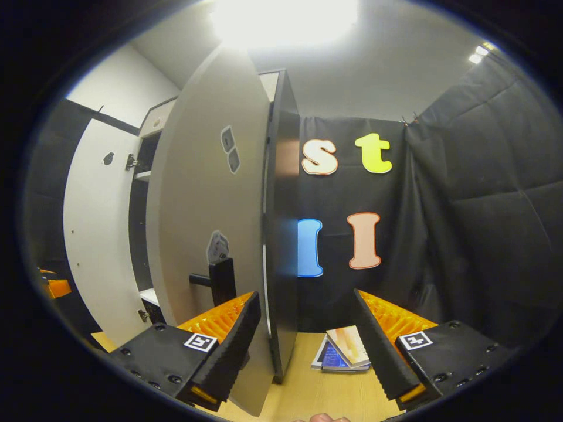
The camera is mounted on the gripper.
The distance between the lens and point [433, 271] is 0.607 meters.
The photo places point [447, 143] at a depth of 0.495 meters.
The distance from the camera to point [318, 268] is 0.778 meters.
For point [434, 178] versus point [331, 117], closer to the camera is point [434, 178].
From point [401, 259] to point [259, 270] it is 0.777 meters.
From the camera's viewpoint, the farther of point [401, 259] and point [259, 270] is point [401, 259].
